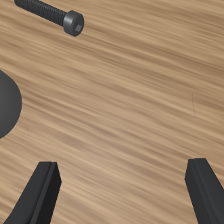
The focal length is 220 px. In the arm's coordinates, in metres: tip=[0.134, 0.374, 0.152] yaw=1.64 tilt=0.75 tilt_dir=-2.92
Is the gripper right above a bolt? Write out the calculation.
Bolt: pixel (55, 16)
Going straight down, the gripper lands at: (138, 162)
Offset right in the picture ≈ -0.063 m
Offset up in the picture ≈ 0.119 m
Picture right, in the arm's axes = (cos(yaw), sin(yaw)) = (cos(1.64), sin(1.64)) = (-0.069, 0.998)
Picture up, in the arm's axes = (-sin(yaw), cos(yaw)) = (-0.998, -0.069)
Move = offset right · picture right + offset up · picture up = -0.063 · (-0.069, 0.998) + 0.119 · (-0.998, -0.069) = (-0.114, -0.071) m
Target = tip + move = (0.134, 0.374) + (-0.114, -0.071) = (0.020, 0.303) m
Length of the move = √((-0.114)² + (-0.071)²) = 0.134 m
Lined up (within 0.02 m)? 0.134 ≥ 0.02, so no
